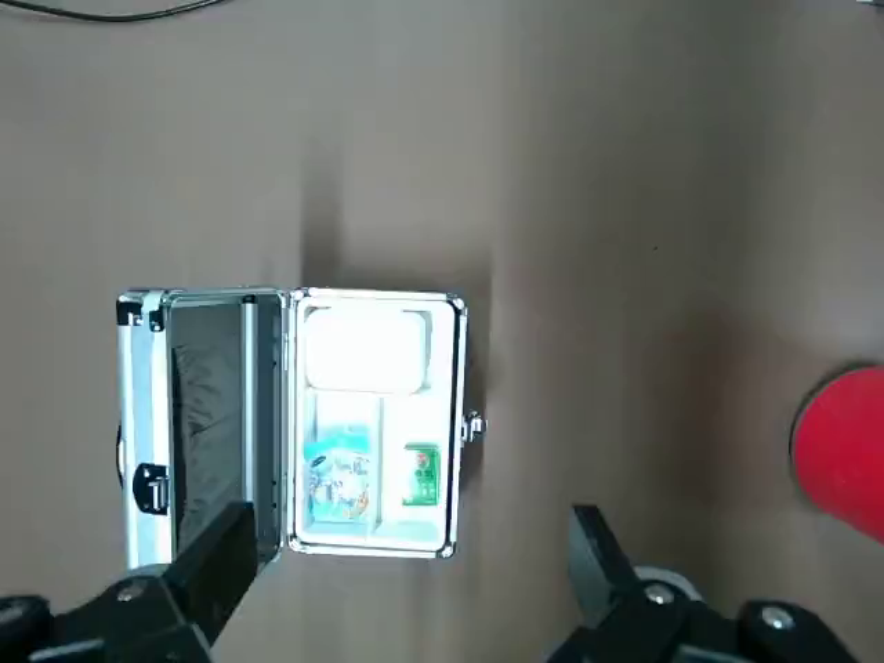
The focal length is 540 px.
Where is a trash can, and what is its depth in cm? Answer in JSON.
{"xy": [843, 449], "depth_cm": 54.1}
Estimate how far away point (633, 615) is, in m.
0.090
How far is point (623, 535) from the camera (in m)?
0.638
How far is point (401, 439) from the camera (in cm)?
52.7
